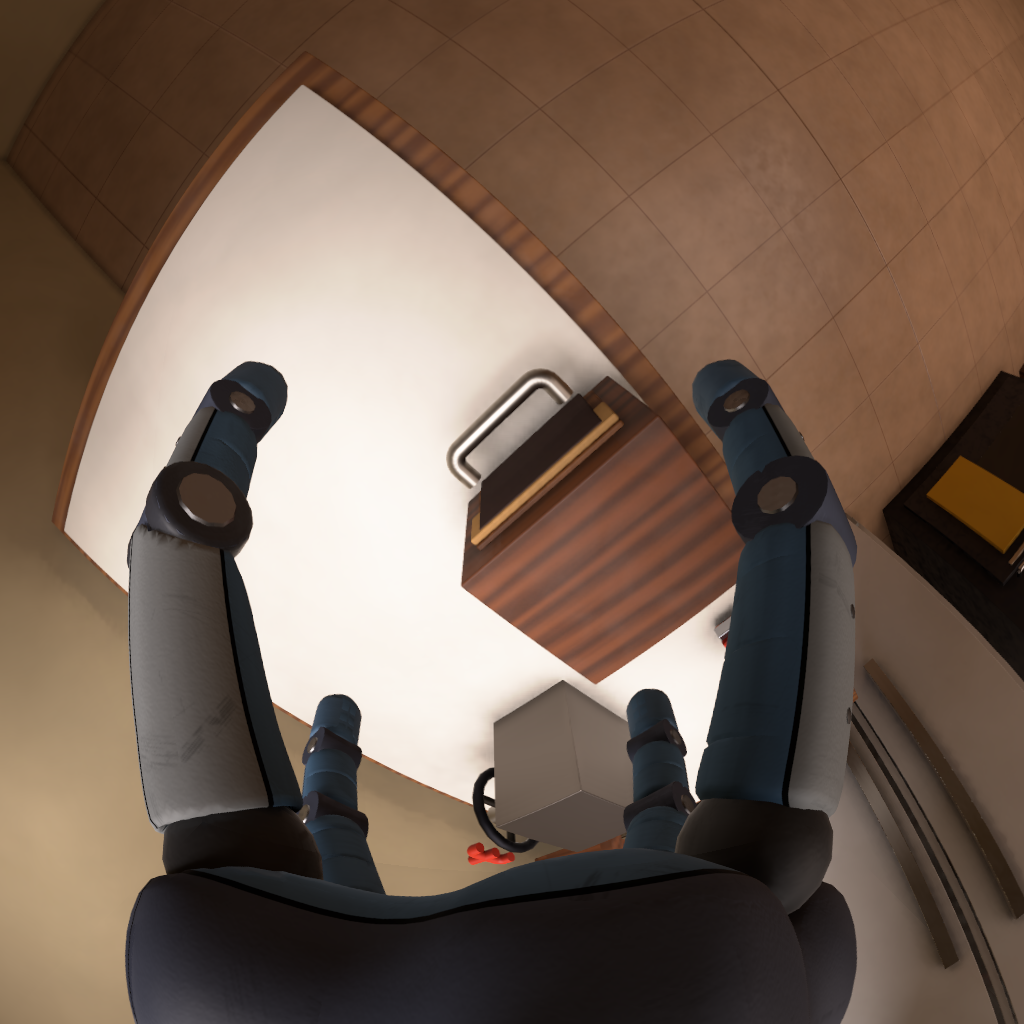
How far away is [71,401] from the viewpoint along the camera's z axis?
0.61 metres

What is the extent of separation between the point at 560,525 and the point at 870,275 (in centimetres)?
148.5

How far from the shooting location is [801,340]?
109.3 centimetres

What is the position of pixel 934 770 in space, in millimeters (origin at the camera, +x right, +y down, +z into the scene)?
(1001, 612, 626)

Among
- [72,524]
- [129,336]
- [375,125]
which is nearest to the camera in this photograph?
[375,125]

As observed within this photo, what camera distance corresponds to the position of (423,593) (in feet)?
1.61

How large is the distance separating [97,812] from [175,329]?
57.6cm

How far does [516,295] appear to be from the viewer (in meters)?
0.36

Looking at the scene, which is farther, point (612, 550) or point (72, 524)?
point (72, 524)

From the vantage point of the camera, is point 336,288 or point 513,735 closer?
point 336,288

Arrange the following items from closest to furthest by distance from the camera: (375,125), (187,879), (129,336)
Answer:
(187,879) < (375,125) < (129,336)

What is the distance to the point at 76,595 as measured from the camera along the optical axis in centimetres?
46.1

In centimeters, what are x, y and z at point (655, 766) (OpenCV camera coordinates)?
(4.5, 8.0, 12.5)

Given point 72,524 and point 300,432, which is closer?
point 300,432

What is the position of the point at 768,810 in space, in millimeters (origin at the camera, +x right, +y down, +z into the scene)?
(26, 31, 35)

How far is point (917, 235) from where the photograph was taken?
35.41 inches

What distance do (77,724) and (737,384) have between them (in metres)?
0.74

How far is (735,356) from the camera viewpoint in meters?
1.12

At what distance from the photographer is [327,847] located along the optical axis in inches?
3.41

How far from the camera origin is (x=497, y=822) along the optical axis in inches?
18.09

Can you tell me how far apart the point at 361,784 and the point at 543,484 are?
0.67m

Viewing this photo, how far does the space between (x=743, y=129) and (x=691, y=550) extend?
1264 millimetres

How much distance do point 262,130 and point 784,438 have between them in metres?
0.47
